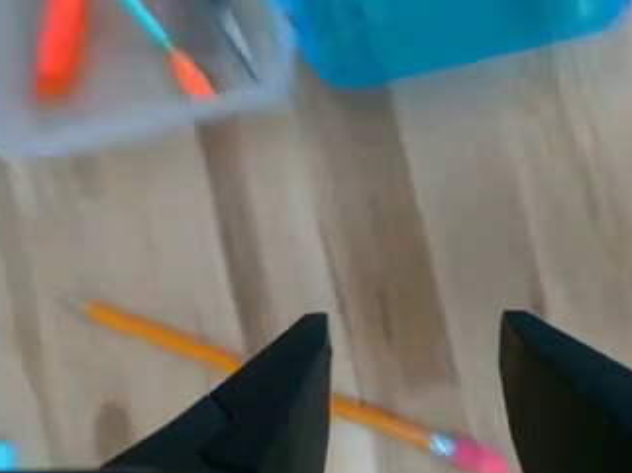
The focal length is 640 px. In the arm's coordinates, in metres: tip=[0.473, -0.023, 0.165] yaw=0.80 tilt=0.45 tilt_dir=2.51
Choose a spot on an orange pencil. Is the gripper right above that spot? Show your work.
Orange pencil: at (187, 344)
Where the gripper would land: (413, 307)
Offset right in the image ≈ -0.097 m
Offset up in the image ≈ -0.016 m
Image right, in the arm's axes = (cos(yaw), sin(yaw)) = (cos(0.80), sin(0.80)) = (0.697, 0.717)
Image up, in the arm's axes = (-sin(yaw), cos(yaw)) = (-0.717, 0.697)
Move = offset right * image right + offset up * image up = -0.097 * (0.697, 0.717) + (-0.016) * (-0.717, 0.697) = (-0.056, -0.081) m
Goal = tip + move = (0.473, -0.023) + (-0.056, -0.081) = (0.417, -0.104) m
Length of the move = sqrt((-0.056)^2 + (-0.081)^2) = 0.098 m
Lined up (within 0.02 m)? 0.098 >= 0.02, so no
